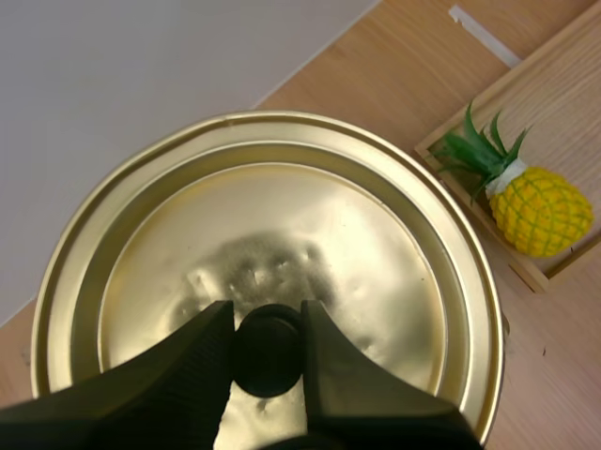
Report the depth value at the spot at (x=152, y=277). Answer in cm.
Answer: 14.7
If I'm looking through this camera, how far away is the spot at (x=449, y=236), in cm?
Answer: 13.5
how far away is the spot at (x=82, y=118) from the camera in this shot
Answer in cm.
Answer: 41.7
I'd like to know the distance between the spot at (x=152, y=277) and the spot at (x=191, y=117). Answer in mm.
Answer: 286
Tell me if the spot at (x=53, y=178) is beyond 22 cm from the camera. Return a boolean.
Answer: True
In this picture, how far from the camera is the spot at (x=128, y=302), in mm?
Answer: 145
